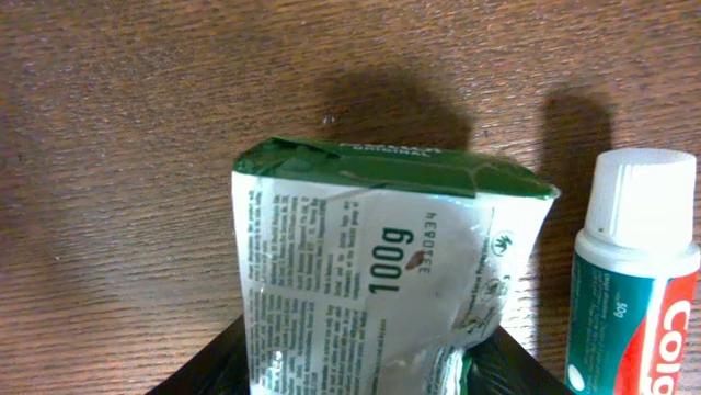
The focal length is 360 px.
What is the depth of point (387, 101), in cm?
8.6
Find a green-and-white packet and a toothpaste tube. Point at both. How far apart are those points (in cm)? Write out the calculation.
Green-and-white packet: pixel (372, 263), depth ≈ 5.9 cm
Toothpaste tube: pixel (630, 286), depth ≈ 7.3 cm
Gap in the image plane ≈ 5.5 cm
Depth gap = 7.3 − 5.9 = 1.4 cm
Total distance = √(gap in the image plane² + depth gap²) = √(5.5² + 1.4²) = 5.7 cm
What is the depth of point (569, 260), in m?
0.09
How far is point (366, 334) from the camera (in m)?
0.06
